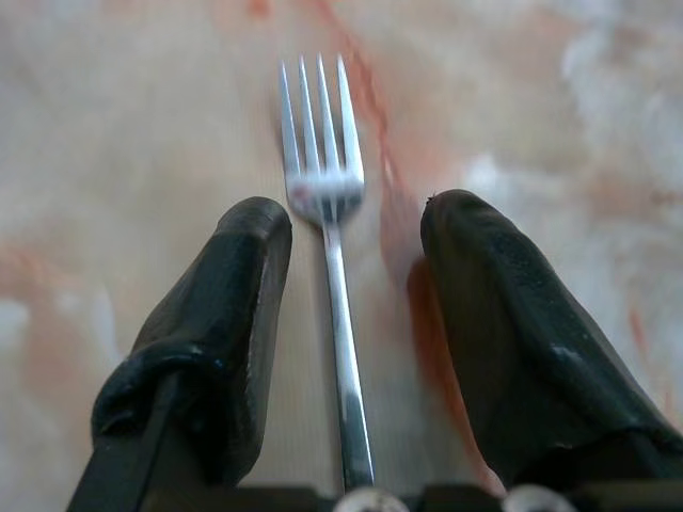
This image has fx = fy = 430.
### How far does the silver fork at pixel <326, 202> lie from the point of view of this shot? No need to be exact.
12 centimetres

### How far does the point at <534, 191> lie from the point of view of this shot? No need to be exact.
12 centimetres

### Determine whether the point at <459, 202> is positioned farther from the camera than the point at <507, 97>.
nope

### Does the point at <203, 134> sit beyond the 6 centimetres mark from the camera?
yep

